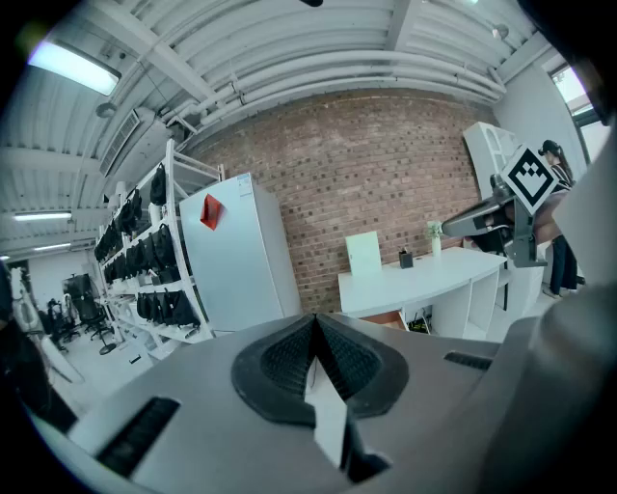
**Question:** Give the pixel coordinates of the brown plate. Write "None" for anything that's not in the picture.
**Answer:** None

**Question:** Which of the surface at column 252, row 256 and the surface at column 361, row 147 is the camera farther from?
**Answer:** The surface at column 361, row 147

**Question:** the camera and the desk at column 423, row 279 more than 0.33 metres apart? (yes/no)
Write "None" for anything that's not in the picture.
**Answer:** Yes

